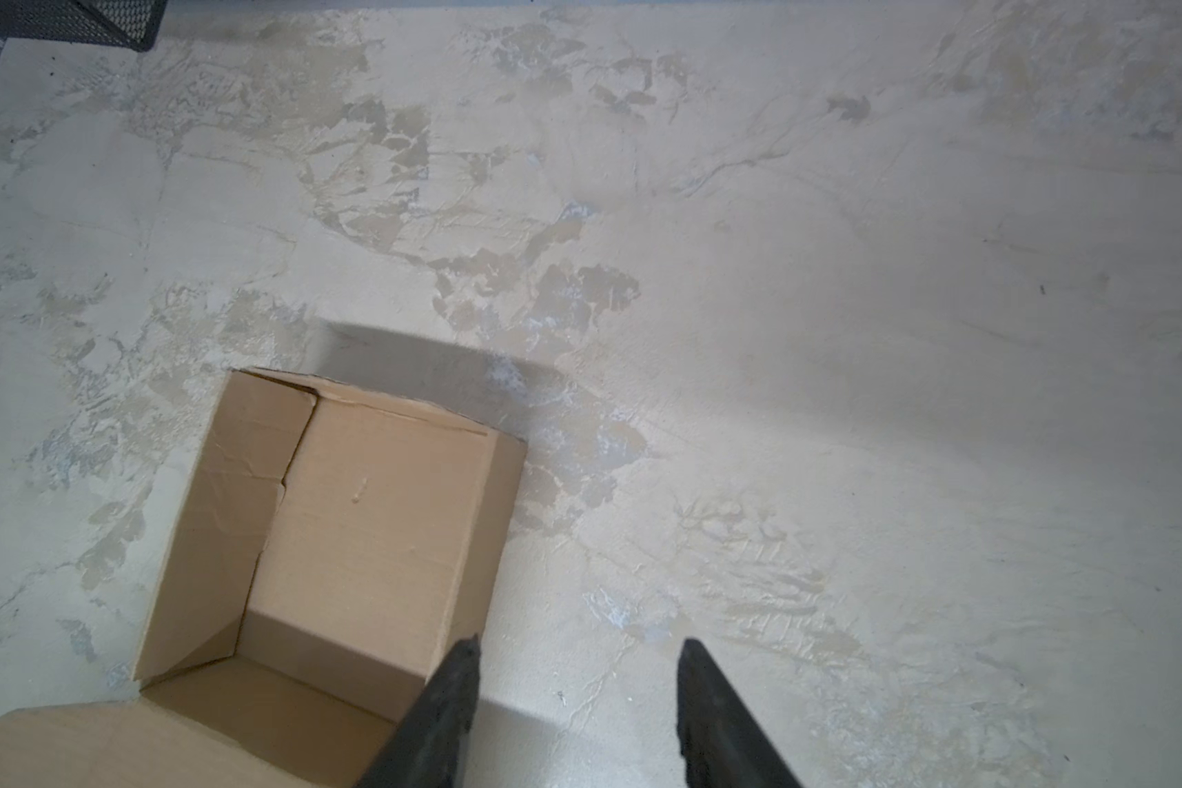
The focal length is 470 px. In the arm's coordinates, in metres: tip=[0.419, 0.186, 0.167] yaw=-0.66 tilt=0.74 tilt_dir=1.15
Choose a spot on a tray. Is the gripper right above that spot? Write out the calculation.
Tray: at (366, 522)
Spot straight below the gripper: (634, 589)
Offset right in the image: about -0.155 m
Offset up in the image: about 0.032 m
Image right, in the arm's axes = (cos(yaw), sin(yaw)) = (cos(-0.66), sin(-0.66)) = (0.790, -0.613)
Image up, in the arm's axes = (-sin(yaw), cos(yaw)) = (0.613, 0.790)
Move = offset right * image right + offset up * image up = -0.155 * (0.790, -0.613) + 0.032 * (0.613, 0.790) = (-0.103, 0.120) m
Goal = tip + move = (0.419, 0.186) + (-0.103, 0.120) = (0.316, 0.306) m
Distance to move = sqrt((-0.103)^2 + 0.120^2) = 0.158 m
Lined up (within 0.02 m)? 0.158 >= 0.02, so no
